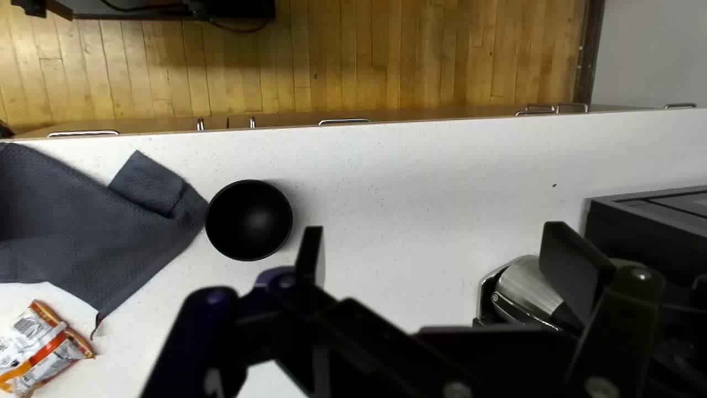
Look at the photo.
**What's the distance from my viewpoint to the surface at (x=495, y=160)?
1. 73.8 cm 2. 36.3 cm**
1

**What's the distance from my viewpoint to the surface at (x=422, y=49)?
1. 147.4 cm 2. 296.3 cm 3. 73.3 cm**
1

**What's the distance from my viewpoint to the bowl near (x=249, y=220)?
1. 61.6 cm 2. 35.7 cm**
1

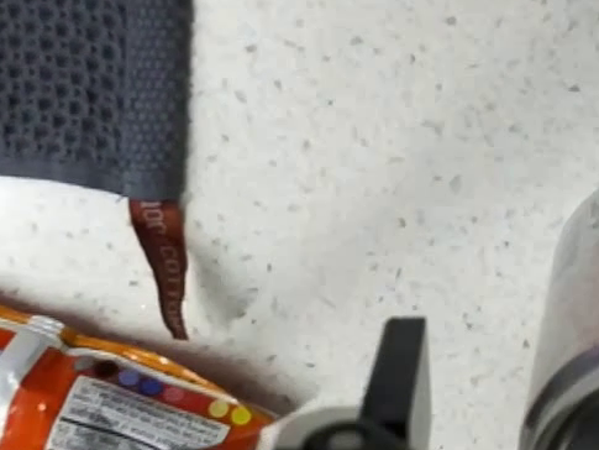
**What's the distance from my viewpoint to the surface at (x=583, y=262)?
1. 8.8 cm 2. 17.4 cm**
2

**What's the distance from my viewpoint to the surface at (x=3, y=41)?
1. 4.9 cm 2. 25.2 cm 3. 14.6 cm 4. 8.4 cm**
2

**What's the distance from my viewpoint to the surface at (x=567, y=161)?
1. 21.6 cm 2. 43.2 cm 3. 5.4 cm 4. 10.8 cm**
1

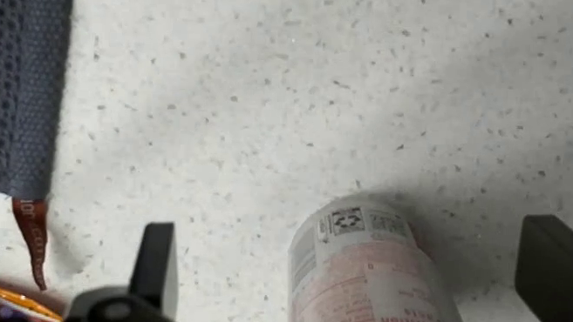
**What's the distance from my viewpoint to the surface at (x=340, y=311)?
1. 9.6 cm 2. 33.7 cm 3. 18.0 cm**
3

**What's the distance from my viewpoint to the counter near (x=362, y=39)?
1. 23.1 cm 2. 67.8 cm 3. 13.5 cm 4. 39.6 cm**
1

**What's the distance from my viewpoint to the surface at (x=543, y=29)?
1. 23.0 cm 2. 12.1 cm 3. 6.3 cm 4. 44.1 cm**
1

